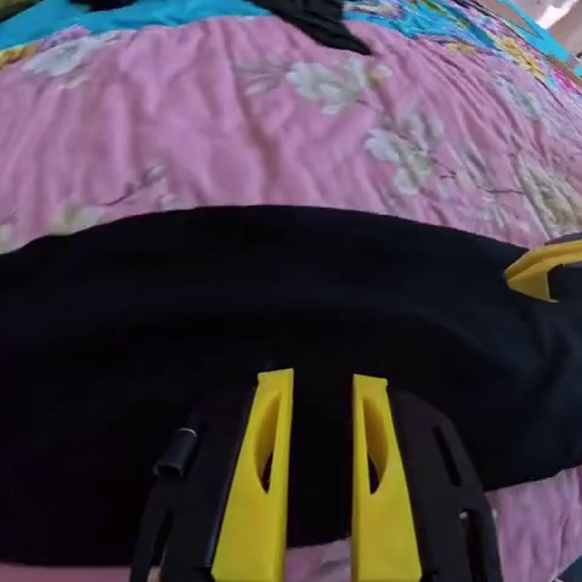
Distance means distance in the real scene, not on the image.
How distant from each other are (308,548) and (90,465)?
17.6 cm

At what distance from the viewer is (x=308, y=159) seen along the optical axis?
368 millimetres

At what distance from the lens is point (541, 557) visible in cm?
22.9

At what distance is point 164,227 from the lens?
288mm

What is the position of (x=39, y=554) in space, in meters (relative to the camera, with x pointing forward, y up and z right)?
(0.172, -0.185, -0.206)

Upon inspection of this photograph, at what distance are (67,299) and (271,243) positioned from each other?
0.575 ft

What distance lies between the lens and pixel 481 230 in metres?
0.396

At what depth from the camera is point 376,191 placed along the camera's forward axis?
373 millimetres

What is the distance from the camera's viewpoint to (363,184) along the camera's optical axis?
37.3 cm

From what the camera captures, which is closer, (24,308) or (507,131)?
(24,308)

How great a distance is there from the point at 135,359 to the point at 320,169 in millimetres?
262

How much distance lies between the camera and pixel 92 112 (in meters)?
0.356

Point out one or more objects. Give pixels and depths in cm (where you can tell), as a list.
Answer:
- black long pants [224,349]
- pink floral quilt [224,118]: 37.7 cm

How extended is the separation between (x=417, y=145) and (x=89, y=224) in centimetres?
39.7

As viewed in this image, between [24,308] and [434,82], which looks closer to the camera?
[24,308]

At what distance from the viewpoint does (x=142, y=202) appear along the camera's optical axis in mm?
314

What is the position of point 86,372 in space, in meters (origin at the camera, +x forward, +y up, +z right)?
(0.233, -0.054, -0.157)
